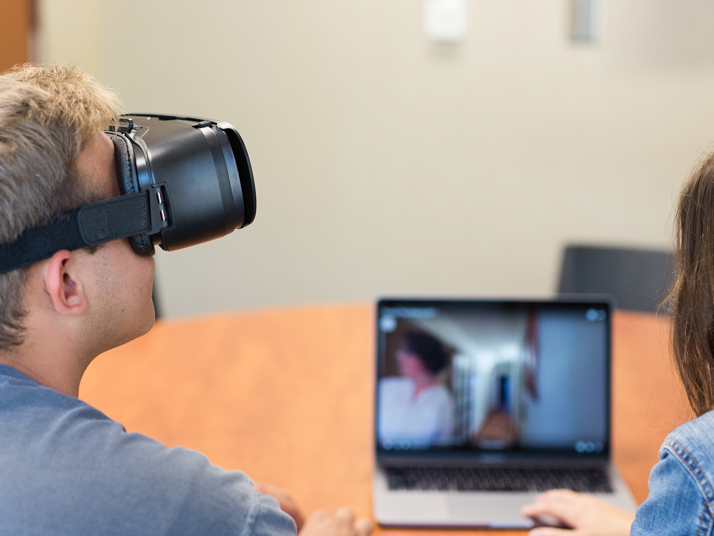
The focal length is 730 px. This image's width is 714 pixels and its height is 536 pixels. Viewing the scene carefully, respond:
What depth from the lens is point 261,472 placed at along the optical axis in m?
1.21

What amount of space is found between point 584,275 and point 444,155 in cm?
106

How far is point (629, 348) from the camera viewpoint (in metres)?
1.78

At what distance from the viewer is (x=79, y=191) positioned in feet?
2.37

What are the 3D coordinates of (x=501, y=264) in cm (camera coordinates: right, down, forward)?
(65, -2, 332)

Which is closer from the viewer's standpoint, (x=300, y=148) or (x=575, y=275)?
(x=575, y=275)

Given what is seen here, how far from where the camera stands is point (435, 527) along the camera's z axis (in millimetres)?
1067

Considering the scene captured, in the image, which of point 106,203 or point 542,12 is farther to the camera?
point 542,12

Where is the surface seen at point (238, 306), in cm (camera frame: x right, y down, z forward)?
(-55, 18, 331)

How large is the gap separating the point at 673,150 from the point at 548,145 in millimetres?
522

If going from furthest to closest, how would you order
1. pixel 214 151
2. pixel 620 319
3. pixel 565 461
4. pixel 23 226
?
pixel 620 319 > pixel 565 461 > pixel 214 151 > pixel 23 226

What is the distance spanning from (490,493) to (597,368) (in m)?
0.30

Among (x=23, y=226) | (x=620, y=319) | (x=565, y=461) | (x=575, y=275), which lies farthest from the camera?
(x=575, y=275)

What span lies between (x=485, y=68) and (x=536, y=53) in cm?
22

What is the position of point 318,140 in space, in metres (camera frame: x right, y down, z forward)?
(-0.17, -0.56, 3.16)

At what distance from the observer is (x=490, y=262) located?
3.32 meters

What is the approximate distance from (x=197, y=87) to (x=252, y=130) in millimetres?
291

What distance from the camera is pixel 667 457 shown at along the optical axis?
0.74 m

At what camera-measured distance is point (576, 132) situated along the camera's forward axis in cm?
318

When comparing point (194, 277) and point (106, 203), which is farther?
point (194, 277)

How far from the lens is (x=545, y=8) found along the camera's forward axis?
3078 millimetres

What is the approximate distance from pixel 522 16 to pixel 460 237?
3.18ft

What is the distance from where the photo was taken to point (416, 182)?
127 inches
